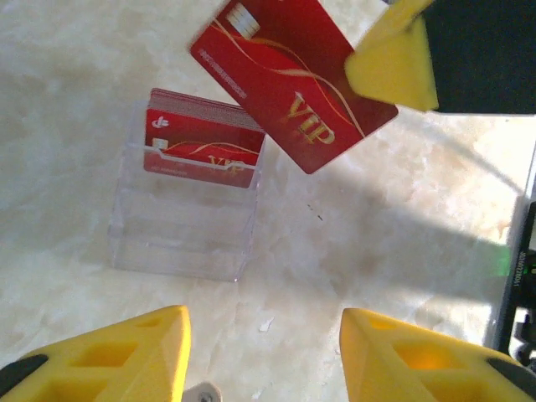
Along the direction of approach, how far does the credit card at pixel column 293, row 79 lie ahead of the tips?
86 mm
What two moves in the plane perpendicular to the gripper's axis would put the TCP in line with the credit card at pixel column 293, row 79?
right by 12 mm, then up by 57 mm
